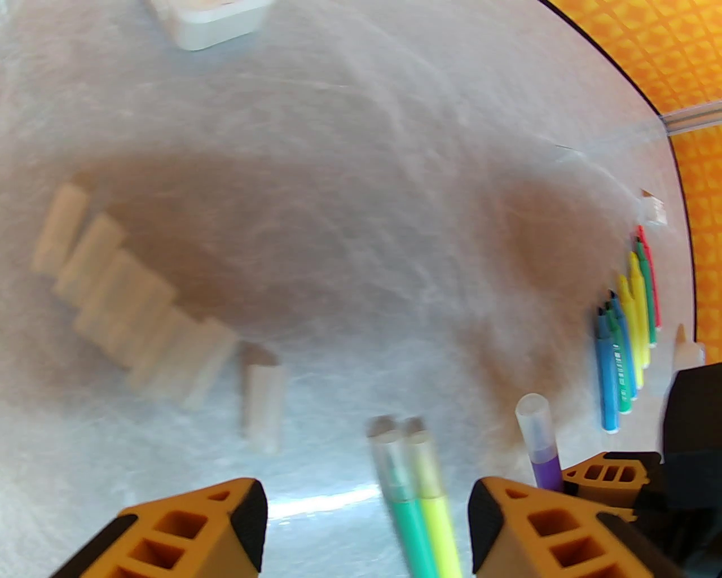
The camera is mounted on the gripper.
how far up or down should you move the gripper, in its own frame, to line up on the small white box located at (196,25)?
Up by 13.9 centimetres.
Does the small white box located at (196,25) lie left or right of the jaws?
Left.
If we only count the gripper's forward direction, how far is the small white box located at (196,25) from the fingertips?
10.6 centimetres.
